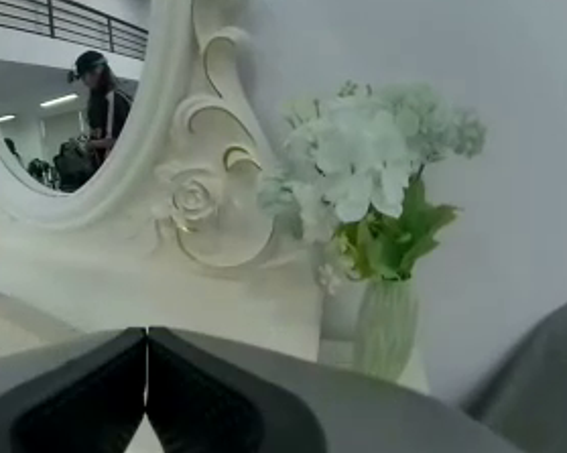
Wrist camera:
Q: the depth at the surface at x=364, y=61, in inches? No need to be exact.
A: approximately 12 inches
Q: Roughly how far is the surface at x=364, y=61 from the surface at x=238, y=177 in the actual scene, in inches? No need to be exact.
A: approximately 7 inches
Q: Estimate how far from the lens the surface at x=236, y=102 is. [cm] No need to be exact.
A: approximately 29 centimeters
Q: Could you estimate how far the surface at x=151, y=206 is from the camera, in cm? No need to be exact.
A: approximately 34 centimeters
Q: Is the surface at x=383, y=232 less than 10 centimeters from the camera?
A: nope
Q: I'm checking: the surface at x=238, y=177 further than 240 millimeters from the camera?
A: yep
